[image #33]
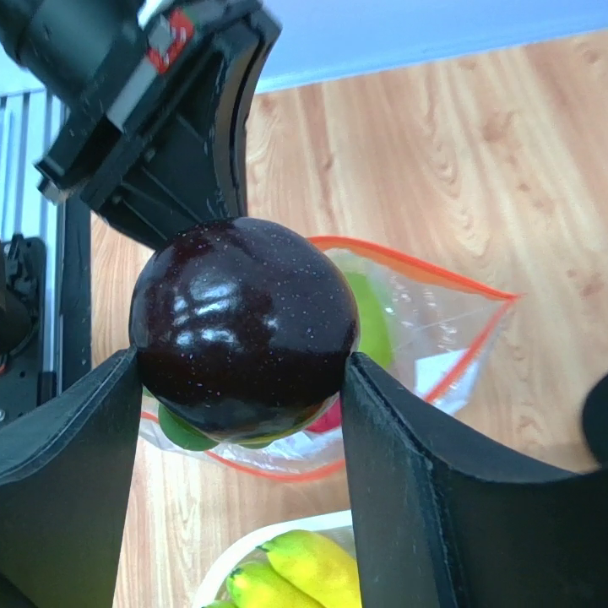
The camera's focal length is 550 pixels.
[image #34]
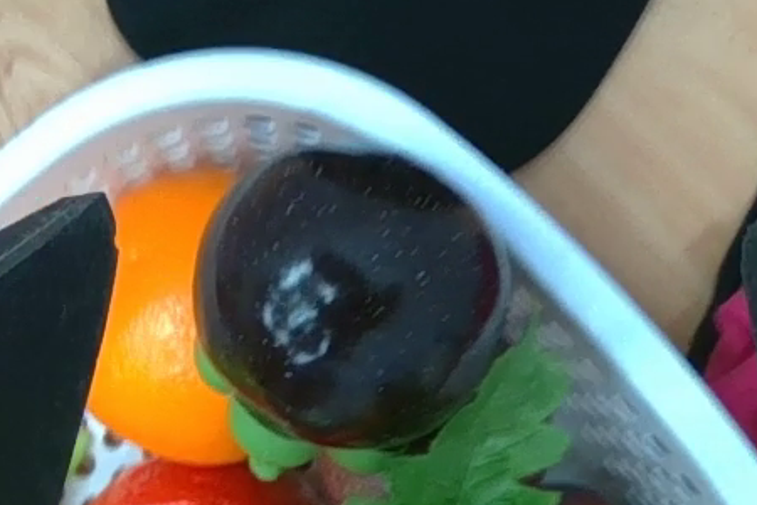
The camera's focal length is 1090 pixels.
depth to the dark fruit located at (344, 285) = 0.204 meters
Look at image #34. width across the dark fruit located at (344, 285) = 0.062 meters
